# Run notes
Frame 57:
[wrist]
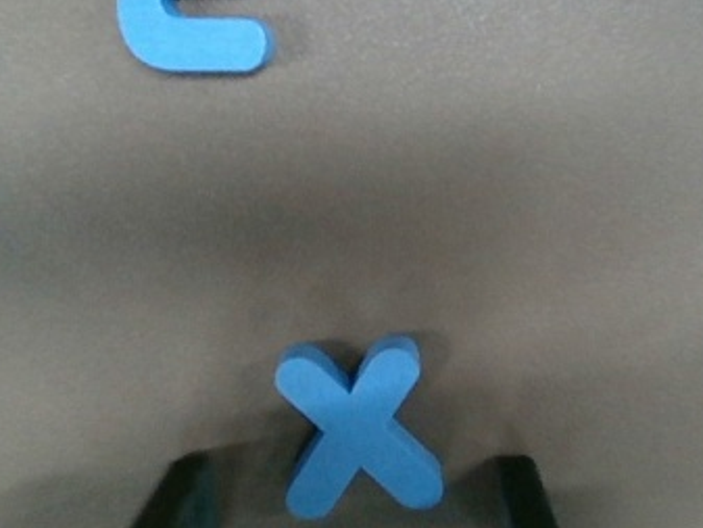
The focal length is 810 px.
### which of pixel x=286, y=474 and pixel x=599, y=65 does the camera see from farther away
Pixel x=286, y=474

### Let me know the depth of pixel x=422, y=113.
138 mm

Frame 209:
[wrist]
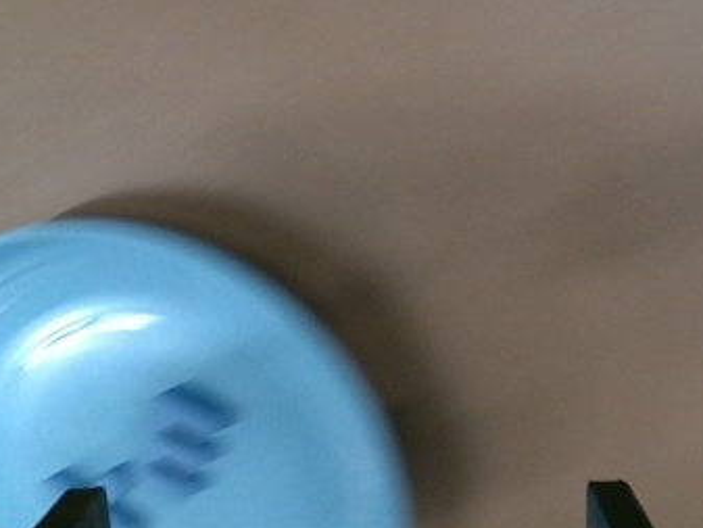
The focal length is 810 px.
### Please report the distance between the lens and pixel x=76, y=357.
290 mm

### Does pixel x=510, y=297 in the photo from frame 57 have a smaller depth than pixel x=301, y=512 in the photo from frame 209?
Yes

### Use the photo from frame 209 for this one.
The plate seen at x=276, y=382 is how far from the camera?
272 mm

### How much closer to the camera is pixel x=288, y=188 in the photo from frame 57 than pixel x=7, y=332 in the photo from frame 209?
146 mm

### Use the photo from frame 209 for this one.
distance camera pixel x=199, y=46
257 mm

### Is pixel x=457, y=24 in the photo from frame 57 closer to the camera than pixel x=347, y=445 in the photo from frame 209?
Yes

